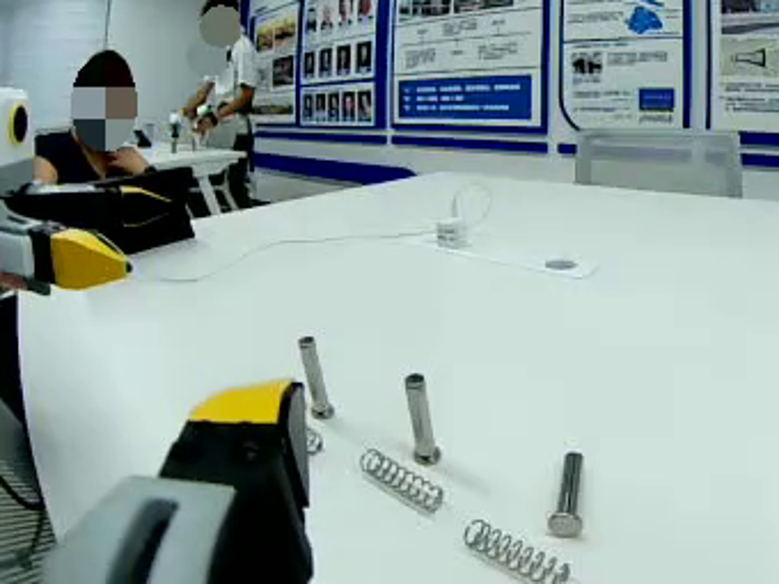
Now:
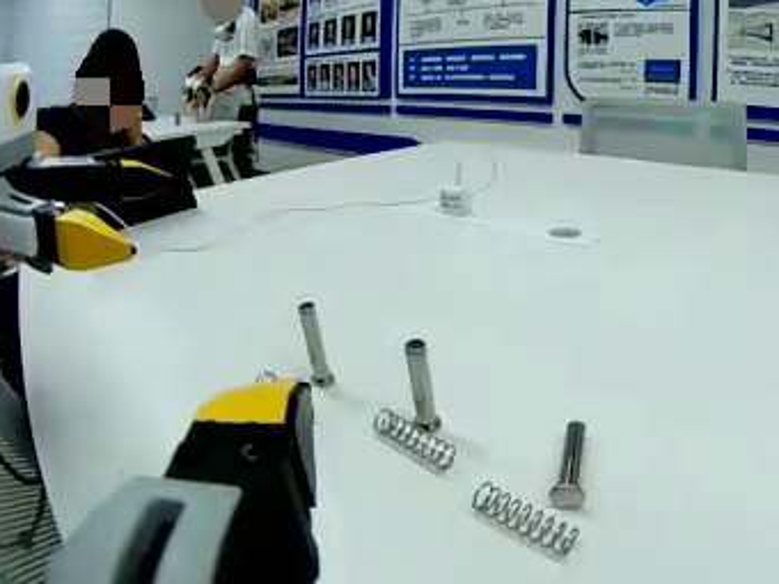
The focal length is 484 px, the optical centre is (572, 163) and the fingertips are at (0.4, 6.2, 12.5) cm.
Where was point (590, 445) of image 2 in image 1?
[588, 475]
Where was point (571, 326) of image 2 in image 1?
[567, 356]
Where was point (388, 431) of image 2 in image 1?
[374, 472]
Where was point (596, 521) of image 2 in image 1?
[594, 548]
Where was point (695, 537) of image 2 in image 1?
[690, 563]
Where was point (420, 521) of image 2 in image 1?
[410, 558]
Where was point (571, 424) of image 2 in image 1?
[569, 455]
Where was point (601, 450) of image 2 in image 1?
[598, 479]
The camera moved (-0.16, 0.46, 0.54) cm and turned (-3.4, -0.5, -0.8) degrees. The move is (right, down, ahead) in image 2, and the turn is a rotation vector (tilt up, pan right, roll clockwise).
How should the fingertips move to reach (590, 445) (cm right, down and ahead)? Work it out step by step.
Match in image 1: (588, 475)
Lens distortion: too large to triangulate
Depth by eye ≈ 23.6 cm
Right of the camera ≈ 1.0 cm
Down from the camera ≈ 15.7 cm
Offset = (right, down, depth) - fingertips = (1.0, 15.7, 23.6) - (0.4, 6.2, 12.5) = (0.6, 9.5, 11.1) cm
If I closed now, would that point be between the fingertips? no
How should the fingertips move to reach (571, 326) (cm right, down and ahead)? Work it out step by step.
Match in image 1: (567, 356)
Lens distortion: small
With the camera's turn undone = (567, 356) rotated by (3.4, 0.5, 0.8) degrees = (569, 323)
Shift in y = 323 - 326 = -3 px, too small to triangulate
Depth by eye ≈ 37.5 cm
Right of the camera ≈ 0.0 cm
Down from the camera ≈ 13.2 cm
Offset = (right, down, depth) - fingertips = (0.0, 13.2, 37.5) - (0.4, 6.2, 12.5) = (-0.4, 7.0, 25.0) cm
If I closed now, would that point be between the fingertips? no
